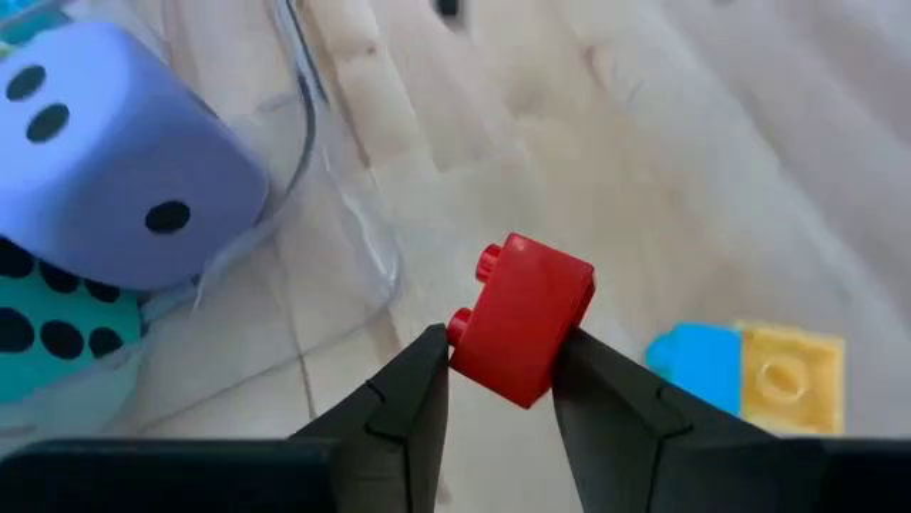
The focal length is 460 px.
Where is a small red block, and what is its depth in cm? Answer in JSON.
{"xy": [525, 317], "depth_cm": 9.4}
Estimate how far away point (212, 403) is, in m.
0.204
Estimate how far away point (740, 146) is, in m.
0.199
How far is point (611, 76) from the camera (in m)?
0.224
